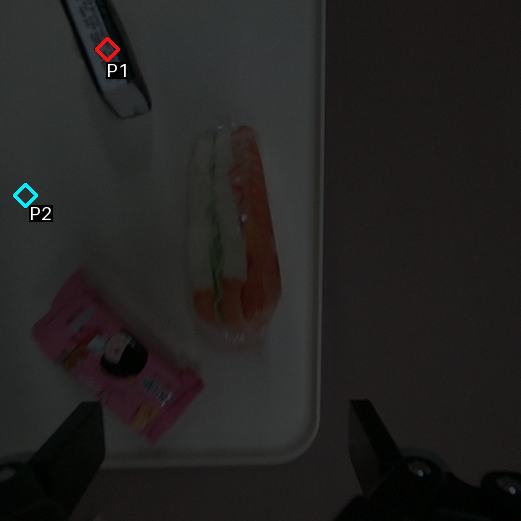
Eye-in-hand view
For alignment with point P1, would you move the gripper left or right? Left
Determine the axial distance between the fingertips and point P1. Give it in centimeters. About 11.5 cm
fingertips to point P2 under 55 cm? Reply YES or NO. YES
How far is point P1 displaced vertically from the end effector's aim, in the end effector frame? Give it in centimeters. Up 16.7 cm
